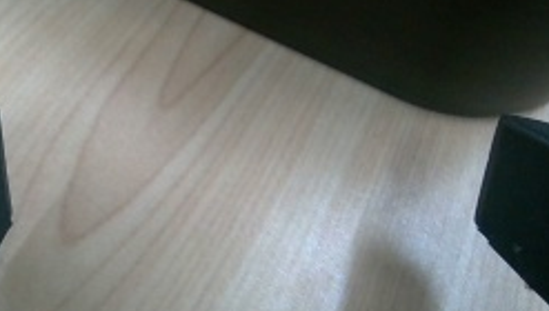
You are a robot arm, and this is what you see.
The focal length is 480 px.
- In the actual world, point (432, 274) is how far from point (318, 149)?
- approximately 3.6 cm
- In the actual world, point (536, 61) is how far from point (521, 141)?
- approximately 3.9 cm
- In the actual world, point (501, 49) is how far from point (416, 229)?
- approximately 4.3 cm
- I'm trying to tell which is farther from the camera, point (536, 61) or point (521, 141).
- point (536, 61)
- Range to point (416, 229)?
- approximately 11.8 cm
- What distance is point (516, 265) from the camera at?
- approximately 8.6 cm
- Does point (432, 274) sit beyond the 18 cm mark from the camera? Yes or no?
- no
